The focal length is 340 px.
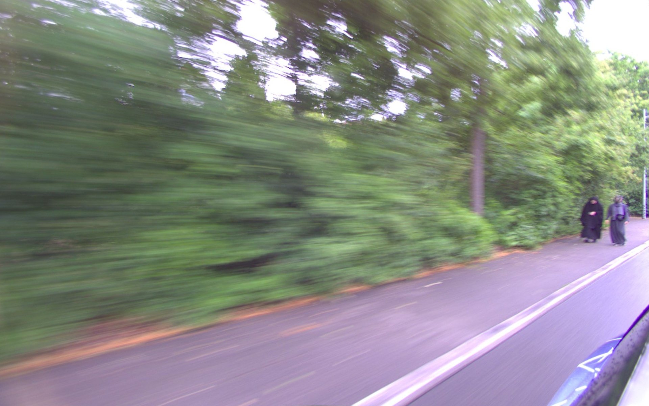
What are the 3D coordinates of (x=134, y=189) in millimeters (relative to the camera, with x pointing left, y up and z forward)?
(1849, 88, 3343)

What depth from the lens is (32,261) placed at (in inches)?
126

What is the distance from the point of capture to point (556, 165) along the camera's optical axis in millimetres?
10639

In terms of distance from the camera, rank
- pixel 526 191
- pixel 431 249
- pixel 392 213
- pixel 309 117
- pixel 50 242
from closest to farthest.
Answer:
pixel 50 242
pixel 309 117
pixel 392 213
pixel 431 249
pixel 526 191

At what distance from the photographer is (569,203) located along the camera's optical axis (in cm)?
1222

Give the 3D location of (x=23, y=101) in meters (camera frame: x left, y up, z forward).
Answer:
(2.34, 0.74, 2.64)

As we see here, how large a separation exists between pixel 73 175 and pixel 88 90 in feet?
2.34

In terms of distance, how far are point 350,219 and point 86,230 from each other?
2972 millimetres

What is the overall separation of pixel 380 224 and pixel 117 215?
11.5ft

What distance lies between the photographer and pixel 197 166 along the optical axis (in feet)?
11.7

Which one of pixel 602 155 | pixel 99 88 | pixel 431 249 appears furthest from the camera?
pixel 602 155

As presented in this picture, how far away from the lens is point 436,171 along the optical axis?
687 centimetres

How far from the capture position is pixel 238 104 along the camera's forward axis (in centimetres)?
325

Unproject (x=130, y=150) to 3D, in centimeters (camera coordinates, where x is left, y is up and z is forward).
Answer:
(186, 46, 329)

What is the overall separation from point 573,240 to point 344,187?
10783 mm

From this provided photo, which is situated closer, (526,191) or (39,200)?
(39,200)

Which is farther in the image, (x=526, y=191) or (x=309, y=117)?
(x=526, y=191)

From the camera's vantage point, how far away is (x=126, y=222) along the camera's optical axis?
328cm

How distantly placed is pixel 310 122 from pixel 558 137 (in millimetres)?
9752

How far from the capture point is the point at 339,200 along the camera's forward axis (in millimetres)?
4673

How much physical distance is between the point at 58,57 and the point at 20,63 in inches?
36.3

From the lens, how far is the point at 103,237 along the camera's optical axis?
325 cm
